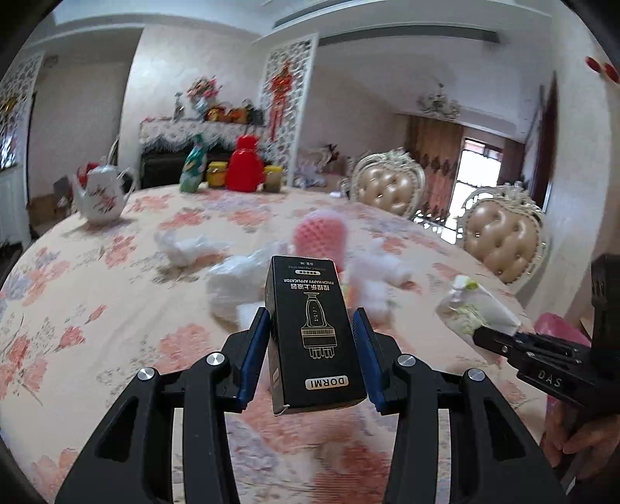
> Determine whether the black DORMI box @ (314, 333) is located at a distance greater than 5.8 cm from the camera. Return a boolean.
True
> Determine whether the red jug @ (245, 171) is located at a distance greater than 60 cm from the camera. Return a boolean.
True
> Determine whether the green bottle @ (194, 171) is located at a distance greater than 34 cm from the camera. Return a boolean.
True
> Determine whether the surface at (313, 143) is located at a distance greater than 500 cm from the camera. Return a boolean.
False
